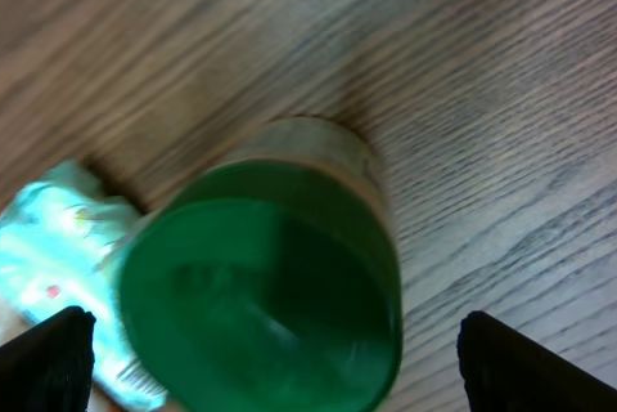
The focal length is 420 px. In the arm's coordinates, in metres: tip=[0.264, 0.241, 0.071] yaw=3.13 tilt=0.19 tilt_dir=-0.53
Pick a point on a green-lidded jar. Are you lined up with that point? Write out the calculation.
Green-lidded jar: at (261, 276)
Going straight down, the gripper lands at: (284, 331)
Error right in the picture ≈ -0.004 m
Error up in the picture ≈ 0.017 m
Picture right, in the arm's axes = (cos(yaw), sin(yaw)) = (cos(3.13), sin(3.13)) = (-1.000, 0.012)
Picture up, in the arm's axes = (-sin(yaw), cos(yaw)) = (-0.012, -1.000)
Move = error right · picture right + error up · picture up = -0.004 · (-1.000, 0.012) + 0.017 · (-0.012, -1.000) = (0.004, -0.017) m
Target = tip + move = (0.264, 0.241) + (0.004, -0.017) = (0.268, 0.224) m
Distance to move = √(0.004² + (-0.017)²) = 0.017 m
Lined up (within 0.02 m)? 0.017 < 0.02, so yes
